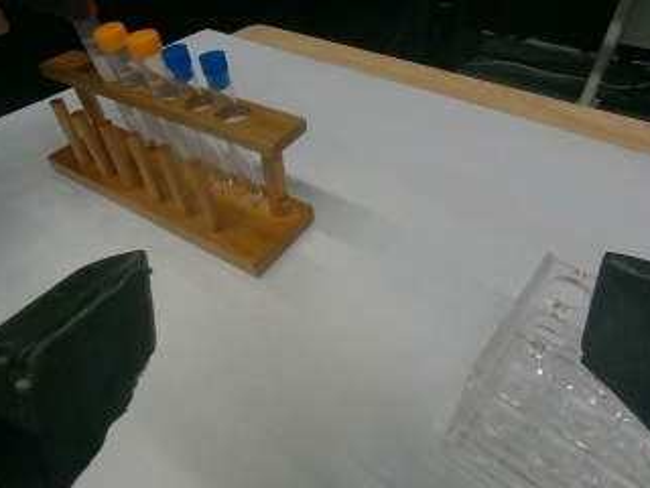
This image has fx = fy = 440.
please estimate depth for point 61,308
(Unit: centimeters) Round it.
6 cm
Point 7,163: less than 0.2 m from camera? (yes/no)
no
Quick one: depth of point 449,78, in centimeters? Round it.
54 cm
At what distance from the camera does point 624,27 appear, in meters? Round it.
1.41 m
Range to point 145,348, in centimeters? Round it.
8 cm
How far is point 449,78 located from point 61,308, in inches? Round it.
22 in
